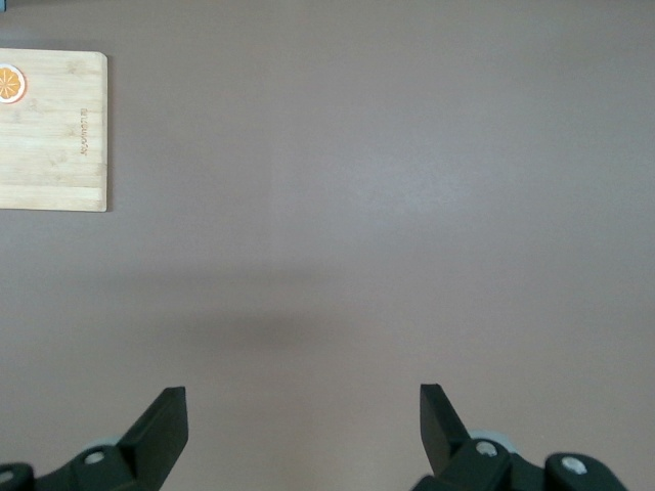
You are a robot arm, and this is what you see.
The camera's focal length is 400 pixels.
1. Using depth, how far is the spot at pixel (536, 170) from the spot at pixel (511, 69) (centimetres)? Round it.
16
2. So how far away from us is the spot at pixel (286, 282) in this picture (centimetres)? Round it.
62
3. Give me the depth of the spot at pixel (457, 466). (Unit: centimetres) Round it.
10
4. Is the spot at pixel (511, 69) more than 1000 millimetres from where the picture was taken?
no
